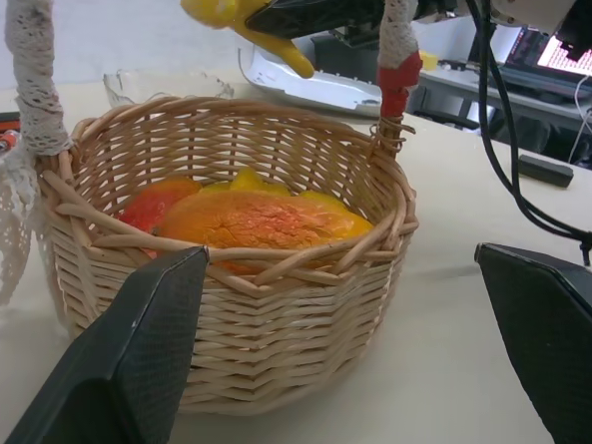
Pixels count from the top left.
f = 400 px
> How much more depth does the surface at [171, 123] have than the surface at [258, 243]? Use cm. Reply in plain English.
Along the optical axis, the surface at [171, 123] is offset behind the surface at [258, 243] by 10.7 cm.
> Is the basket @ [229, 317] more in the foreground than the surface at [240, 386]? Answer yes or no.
yes
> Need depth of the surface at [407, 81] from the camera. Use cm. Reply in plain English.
In this image, the depth of the surface at [407, 81] is roughly 20.6 cm.
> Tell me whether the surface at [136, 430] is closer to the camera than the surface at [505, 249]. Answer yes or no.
yes
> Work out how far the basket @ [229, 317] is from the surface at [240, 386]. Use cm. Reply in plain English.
Going straight from the basket @ [229, 317] to the surface at [240, 386] covers 4.2 cm.
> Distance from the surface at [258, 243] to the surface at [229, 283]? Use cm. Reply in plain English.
The vector from the surface at [229, 283] to the surface at [258, 243] has a length of 2.8 cm.
